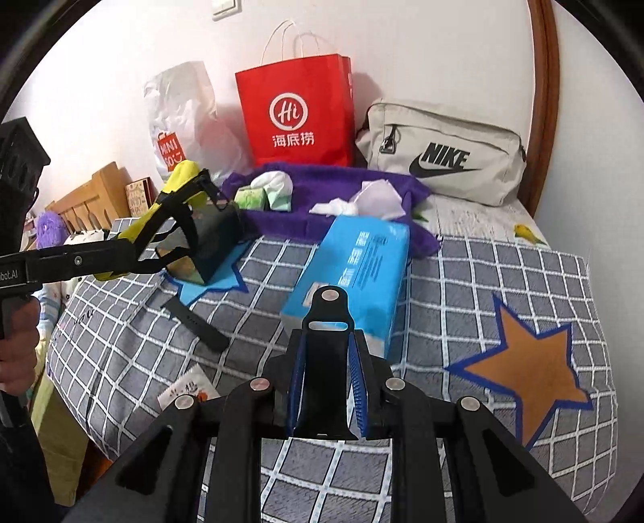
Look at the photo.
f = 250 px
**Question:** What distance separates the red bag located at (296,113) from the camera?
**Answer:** Depth: 426 millimetres.

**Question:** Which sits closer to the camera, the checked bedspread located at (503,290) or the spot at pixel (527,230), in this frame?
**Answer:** I'd say the checked bedspread located at (503,290).

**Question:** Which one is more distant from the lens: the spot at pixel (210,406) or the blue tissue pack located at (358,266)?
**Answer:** That would be the blue tissue pack located at (358,266).

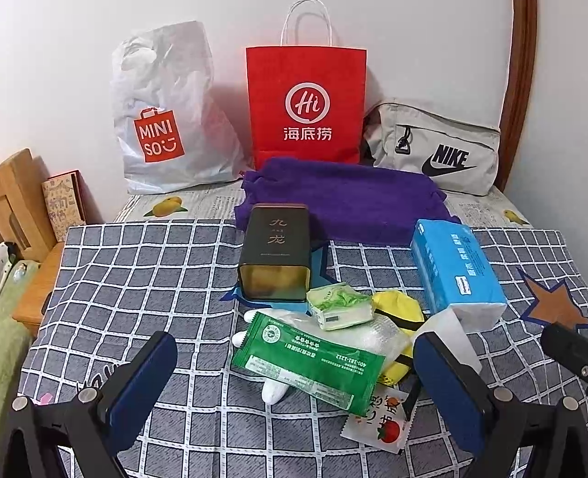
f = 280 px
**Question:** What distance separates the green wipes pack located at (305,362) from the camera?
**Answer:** Depth: 227 millimetres.

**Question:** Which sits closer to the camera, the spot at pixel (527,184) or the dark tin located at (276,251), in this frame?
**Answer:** I'd say the dark tin located at (276,251).

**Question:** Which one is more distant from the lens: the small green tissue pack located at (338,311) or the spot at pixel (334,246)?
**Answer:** That would be the spot at pixel (334,246).

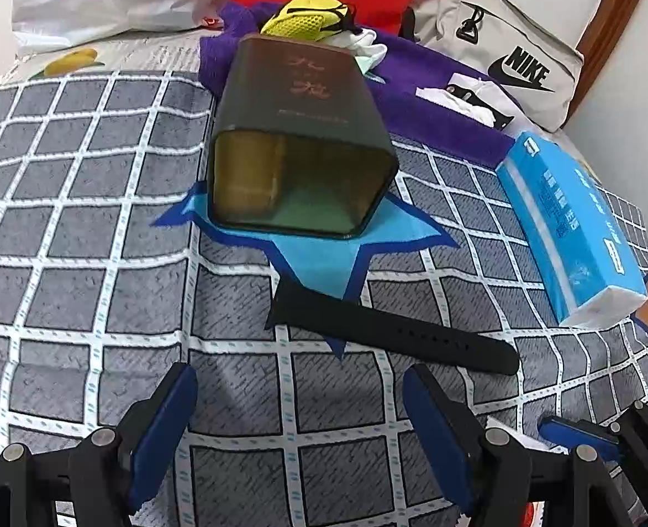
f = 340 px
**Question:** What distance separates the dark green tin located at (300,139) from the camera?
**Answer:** Depth: 126 millimetres.

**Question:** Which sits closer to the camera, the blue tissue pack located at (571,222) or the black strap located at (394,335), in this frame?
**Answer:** I'd say the black strap.

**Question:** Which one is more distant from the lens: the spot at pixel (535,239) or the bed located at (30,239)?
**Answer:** That would be the spot at pixel (535,239).

